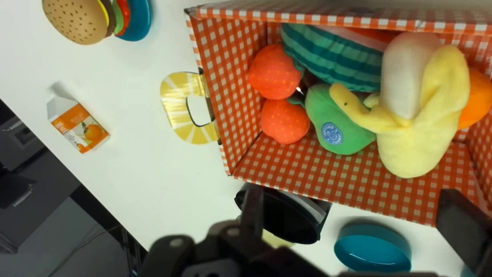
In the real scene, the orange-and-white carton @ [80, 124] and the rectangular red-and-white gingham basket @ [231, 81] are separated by 36.8 cm, point to point.
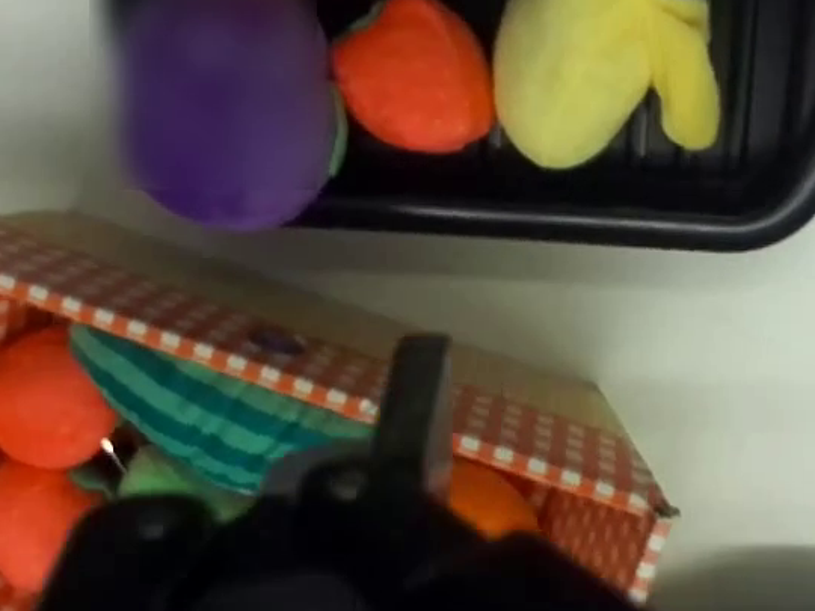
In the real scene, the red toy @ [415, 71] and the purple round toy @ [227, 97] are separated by 6.0 cm, point to point.
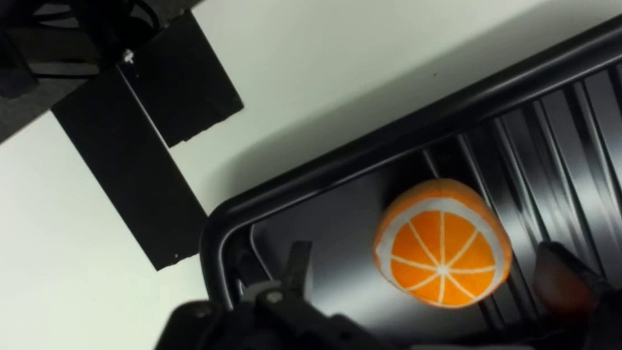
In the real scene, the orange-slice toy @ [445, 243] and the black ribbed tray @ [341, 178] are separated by 5.2 cm, point to point.
